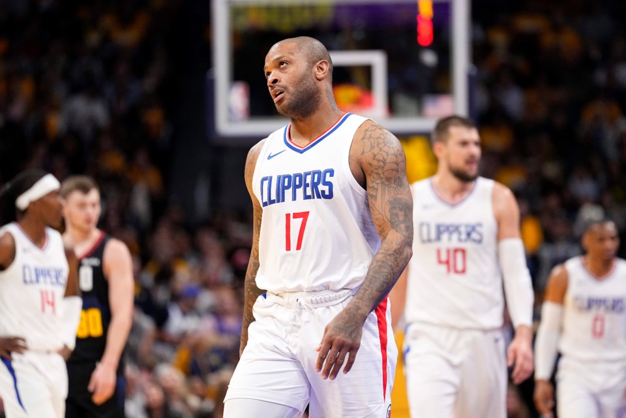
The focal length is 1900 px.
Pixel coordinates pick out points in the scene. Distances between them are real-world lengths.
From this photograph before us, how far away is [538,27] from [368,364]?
3178 cm

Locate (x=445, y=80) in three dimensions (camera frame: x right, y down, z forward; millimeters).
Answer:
(1599, -1544, 22937)

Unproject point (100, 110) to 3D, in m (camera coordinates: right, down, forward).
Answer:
(-4.06, -1.88, 36.44)

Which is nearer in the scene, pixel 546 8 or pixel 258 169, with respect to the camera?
pixel 258 169

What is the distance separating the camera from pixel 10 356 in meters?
12.6

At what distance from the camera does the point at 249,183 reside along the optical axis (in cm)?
1007

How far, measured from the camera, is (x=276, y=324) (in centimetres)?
900

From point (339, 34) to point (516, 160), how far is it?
1240cm

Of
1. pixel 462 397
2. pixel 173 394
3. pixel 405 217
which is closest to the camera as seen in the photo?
pixel 405 217

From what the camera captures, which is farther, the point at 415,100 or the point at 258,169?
the point at 415,100

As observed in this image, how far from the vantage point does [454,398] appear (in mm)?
13250

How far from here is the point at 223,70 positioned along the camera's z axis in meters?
22.7

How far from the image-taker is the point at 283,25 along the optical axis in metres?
23.3

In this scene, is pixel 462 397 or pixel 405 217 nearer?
pixel 405 217

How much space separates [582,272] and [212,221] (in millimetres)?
16401

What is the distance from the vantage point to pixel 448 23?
23.2 metres

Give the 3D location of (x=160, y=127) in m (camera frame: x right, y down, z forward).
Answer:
(-3.06, -1.64, 38.12)

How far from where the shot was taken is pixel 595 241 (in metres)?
17.1

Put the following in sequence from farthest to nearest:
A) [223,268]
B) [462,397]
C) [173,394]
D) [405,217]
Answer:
[223,268]
[173,394]
[462,397]
[405,217]

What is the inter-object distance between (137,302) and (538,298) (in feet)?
19.5

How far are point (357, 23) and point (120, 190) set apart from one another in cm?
1095

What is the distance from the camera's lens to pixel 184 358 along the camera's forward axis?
958 inches

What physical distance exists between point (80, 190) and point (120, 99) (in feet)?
73.6
